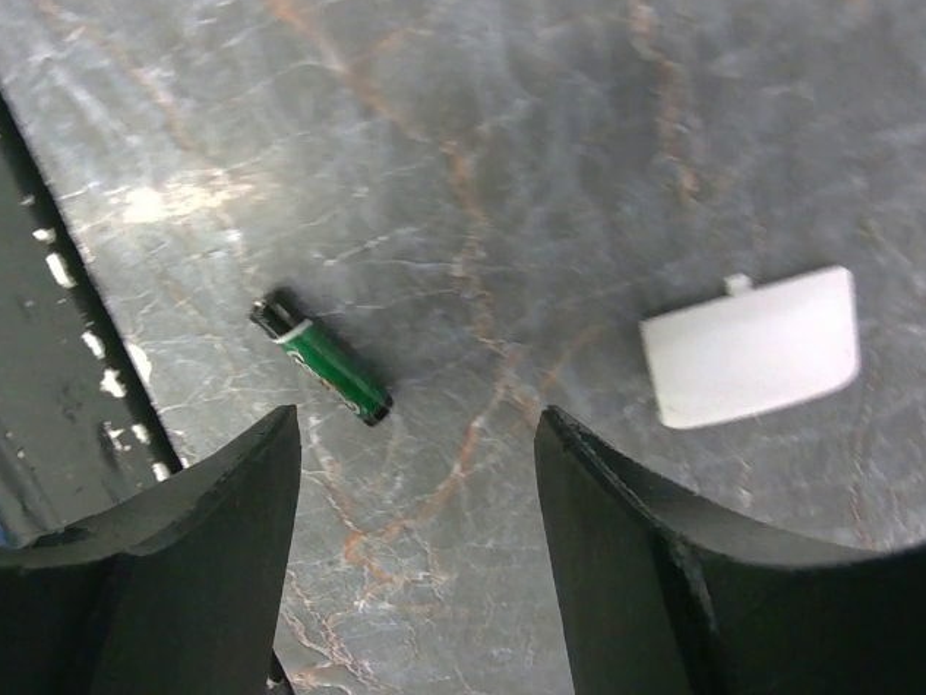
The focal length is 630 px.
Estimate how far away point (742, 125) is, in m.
0.134
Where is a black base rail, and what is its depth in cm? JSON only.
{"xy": [49, 209], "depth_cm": 14.6}
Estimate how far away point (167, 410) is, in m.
0.173
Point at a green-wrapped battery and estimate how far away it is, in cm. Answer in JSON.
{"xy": [322, 360], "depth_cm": 16.1}
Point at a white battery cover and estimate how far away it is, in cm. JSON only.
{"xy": [752, 348], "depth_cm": 15.6}
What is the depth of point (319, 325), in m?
0.160
